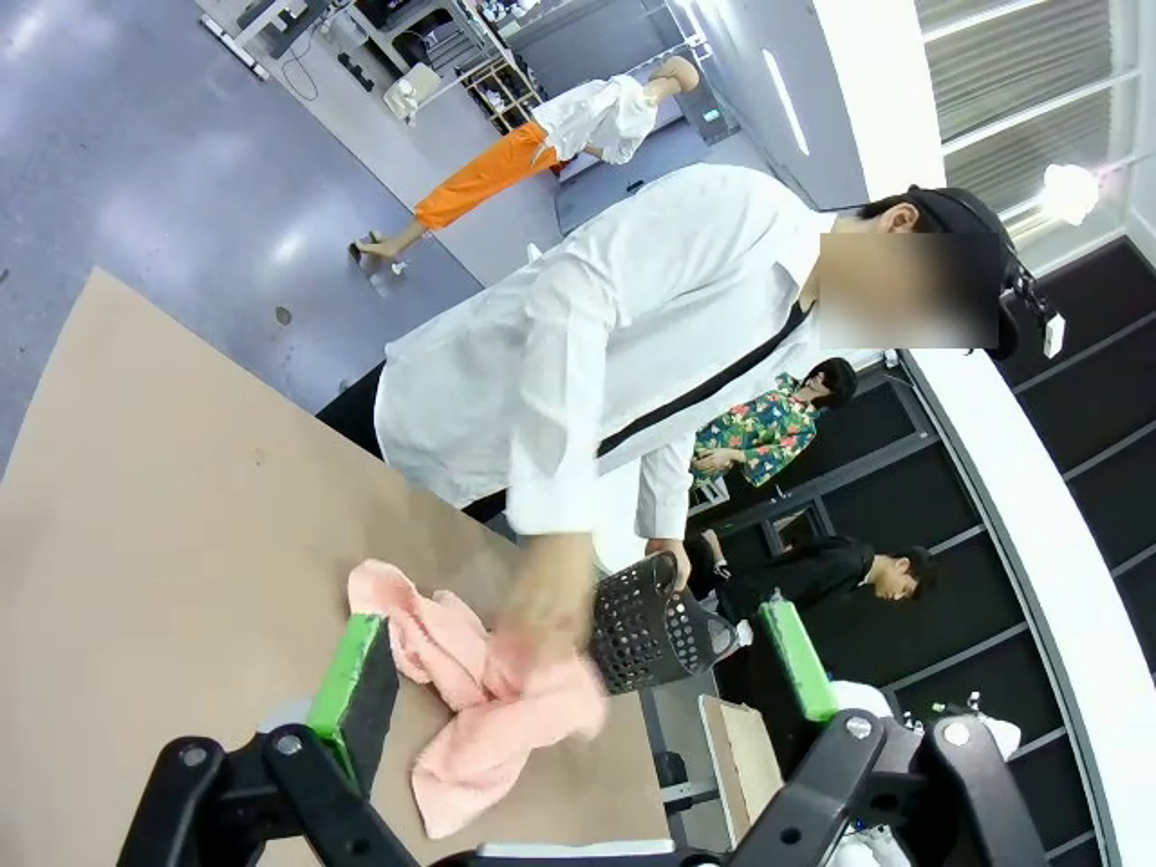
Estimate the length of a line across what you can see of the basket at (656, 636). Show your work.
Actual size ≈ 20.0 cm
Edges: (627, 570), (681, 678)
Size in pixels = √((681 - 627)² + (678 - 570)²) = 121 px
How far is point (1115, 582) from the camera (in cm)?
293.7
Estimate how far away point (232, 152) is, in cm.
216.9
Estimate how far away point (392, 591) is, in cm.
73.3
